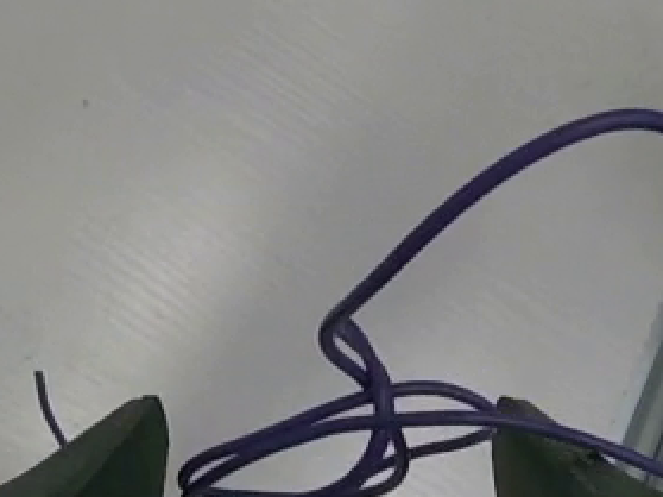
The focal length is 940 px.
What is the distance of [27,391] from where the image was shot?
325mm

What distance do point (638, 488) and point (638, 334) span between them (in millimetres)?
339

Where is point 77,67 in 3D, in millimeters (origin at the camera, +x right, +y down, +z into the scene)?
(-97, -69, 362)

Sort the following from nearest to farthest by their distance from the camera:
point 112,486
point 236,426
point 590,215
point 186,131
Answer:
1. point 112,486
2. point 236,426
3. point 186,131
4. point 590,215

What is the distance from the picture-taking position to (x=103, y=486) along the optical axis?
109 mm

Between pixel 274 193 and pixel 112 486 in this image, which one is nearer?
pixel 112 486

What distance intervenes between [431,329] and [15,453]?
6.68 inches

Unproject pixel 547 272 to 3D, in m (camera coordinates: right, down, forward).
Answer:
(0.096, 0.011, 0.415)

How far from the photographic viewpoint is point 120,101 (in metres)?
0.364

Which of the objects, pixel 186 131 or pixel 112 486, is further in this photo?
pixel 186 131

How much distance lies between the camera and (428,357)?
383 mm

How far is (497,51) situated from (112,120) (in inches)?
7.12

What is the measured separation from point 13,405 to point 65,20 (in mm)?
148

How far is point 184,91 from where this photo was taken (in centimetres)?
37.4

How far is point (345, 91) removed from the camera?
0.401 meters

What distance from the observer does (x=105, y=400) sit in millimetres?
333

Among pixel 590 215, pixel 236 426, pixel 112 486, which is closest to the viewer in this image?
pixel 112 486

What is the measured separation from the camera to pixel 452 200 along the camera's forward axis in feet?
1.317

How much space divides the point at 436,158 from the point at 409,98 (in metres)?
0.028

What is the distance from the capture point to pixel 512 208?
1.366 ft

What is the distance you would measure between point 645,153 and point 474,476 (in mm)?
183

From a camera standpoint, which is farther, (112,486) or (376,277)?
(376,277)

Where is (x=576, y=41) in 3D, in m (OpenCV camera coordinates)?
(0.117, -0.098, 0.453)
